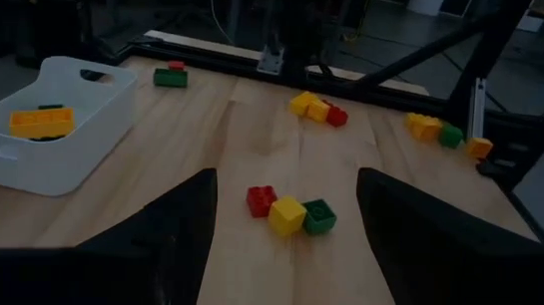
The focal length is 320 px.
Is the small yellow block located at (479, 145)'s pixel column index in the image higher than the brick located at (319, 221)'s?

yes

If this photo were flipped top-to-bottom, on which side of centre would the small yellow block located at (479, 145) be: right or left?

right

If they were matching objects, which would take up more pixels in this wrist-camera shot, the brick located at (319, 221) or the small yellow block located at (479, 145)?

the brick

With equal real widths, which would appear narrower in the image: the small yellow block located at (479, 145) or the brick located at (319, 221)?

the small yellow block

